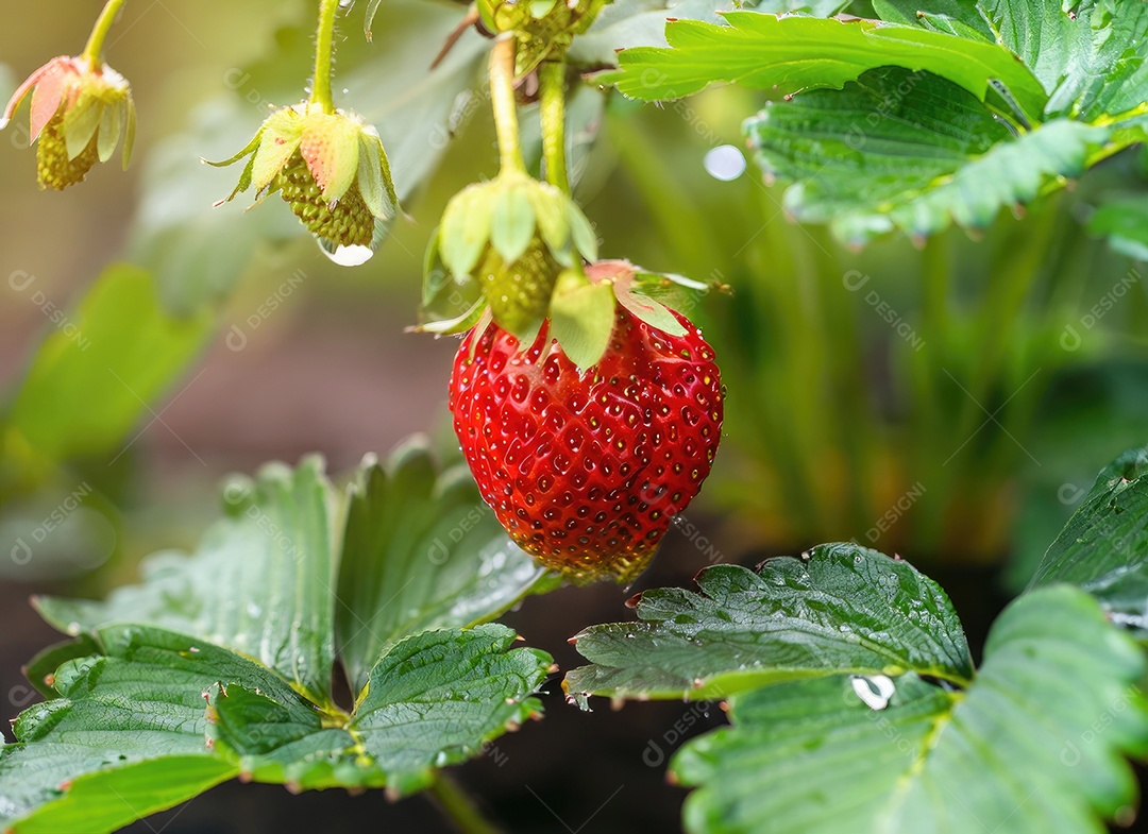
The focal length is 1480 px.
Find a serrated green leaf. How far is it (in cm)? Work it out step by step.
Pixel: (813, 56)
Edges: (620, 56), (1030, 73)
Span in pixels = √((1030 - 620)² + (73 - 56)²) = 410 px
Real span ≈ 4.6 cm
Depth = focal length × real span / span in pixels = 1480 × 4.6 / 410 = 16.6 cm
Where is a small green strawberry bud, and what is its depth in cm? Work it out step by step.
Pixel: (321, 176)
Edges: (262, 126), (388, 220)
Span in pixels = √((388 - 262)² + (220 - 126)²) = 157 px
Real span ≈ 1.9 cm
Depth = focal length × real span / span in pixels = 1480 × 1.9 / 157 = 17.9 cm
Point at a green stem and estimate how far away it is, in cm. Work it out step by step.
Pixel: (505, 104)
Edges: (500, 38), (511, 170)
Span in pixels = √((511 - 500)² + (170 - 38)²) = 132 px
Real span ≈ 1.5 cm
Depth = focal length × real span / span in pixels = 1480 × 1.5 / 132 = 16.8 cm
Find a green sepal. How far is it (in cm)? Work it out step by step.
Pixel: (583, 318)
Edges: (575, 271), (587, 370)
Span in pixels = √((587 - 575)² + (370 - 271)²) = 100 px
Real span ≈ 1.1 cm
Depth = focal length × real span / span in pixels = 1480 × 1.1 / 100 = 16.3 cm
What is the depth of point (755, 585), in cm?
17.8
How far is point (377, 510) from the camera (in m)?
0.233
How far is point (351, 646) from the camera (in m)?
0.222
